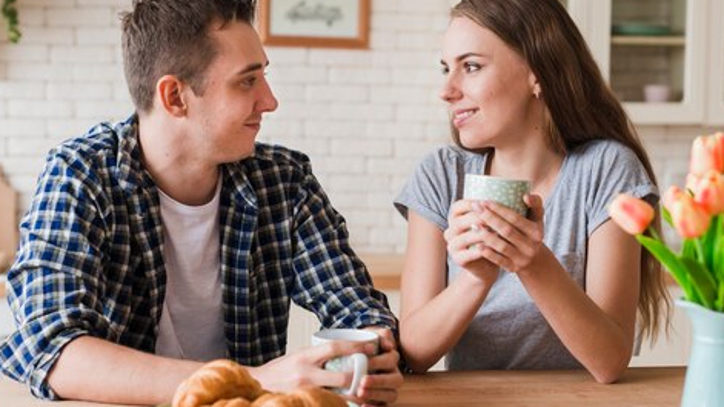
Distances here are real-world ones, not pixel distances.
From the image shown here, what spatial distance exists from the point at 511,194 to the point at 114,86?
2.50m

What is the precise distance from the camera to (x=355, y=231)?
410cm

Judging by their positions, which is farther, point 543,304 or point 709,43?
point 709,43

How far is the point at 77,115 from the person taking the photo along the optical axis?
3.92 m

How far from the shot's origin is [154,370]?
68.5 inches

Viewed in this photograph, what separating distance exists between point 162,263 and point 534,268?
741mm

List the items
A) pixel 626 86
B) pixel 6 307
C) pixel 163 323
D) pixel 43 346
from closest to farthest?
1. pixel 43 346
2. pixel 163 323
3. pixel 6 307
4. pixel 626 86

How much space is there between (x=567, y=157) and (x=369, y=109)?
5.91ft

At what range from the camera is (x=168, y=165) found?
2184 mm

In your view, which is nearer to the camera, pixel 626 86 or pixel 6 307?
pixel 6 307

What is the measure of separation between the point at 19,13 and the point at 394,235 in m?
1.57

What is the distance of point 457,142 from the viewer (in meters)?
2.46

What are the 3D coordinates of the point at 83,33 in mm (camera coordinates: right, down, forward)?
(-990, -607, 3885)

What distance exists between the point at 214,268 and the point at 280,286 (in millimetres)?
157

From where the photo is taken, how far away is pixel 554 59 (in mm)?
2271

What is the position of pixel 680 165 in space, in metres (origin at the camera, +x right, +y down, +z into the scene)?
(1.24, -0.15, 4.25)

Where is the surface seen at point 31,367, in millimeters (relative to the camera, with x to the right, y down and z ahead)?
(-544, 271, 1788)

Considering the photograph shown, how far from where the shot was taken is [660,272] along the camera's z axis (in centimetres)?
229

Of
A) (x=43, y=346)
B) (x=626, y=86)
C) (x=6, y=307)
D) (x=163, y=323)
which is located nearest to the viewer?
(x=43, y=346)

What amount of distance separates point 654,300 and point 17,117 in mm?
2477

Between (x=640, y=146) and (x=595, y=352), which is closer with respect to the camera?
(x=595, y=352)

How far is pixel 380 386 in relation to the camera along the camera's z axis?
1673 millimetres

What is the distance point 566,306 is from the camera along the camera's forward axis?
1.93 meters
